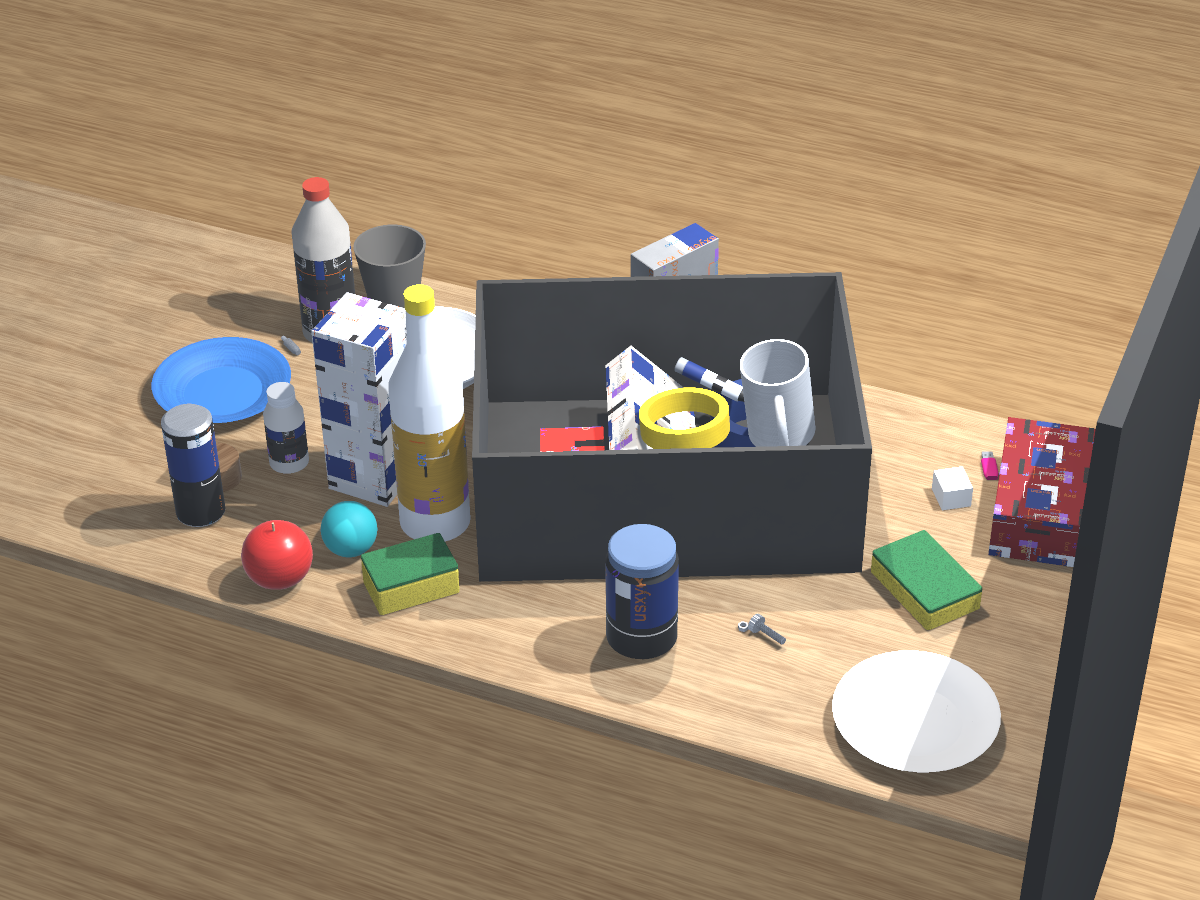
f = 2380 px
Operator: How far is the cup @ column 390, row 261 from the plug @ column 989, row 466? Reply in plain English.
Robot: Straight-line distance, the cup @ column 390, row 261 to the plug @ column 989, row 466: 0.77 meters.
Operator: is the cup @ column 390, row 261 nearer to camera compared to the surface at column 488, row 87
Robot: Yes.
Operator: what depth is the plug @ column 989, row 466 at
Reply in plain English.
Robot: The depth at the plug @ column 989, row 466 is 2.61 meters.
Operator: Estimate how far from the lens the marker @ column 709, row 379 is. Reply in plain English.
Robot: The estimated depth of the marker @ column 709, row 379 from the camera is 2.63 meters.
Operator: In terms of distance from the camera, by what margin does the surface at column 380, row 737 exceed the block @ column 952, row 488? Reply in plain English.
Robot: From the viewpoint, the surface at column 380, row 737 is farther than the block @ column 952, row 488 by approximately 0.65 meters.
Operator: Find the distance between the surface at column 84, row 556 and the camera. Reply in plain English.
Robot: The camera is separated from the surface at column 84, row 556 by 2.52 meters.
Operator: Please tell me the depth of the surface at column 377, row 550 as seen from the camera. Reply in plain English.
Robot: The surface at column 377, row 550 lies at roughly 2.47 meters from the camera.
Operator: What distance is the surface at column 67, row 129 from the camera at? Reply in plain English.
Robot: In camera coordinates, the surface at column 67, row 129 has a depth of 4.37 meters.
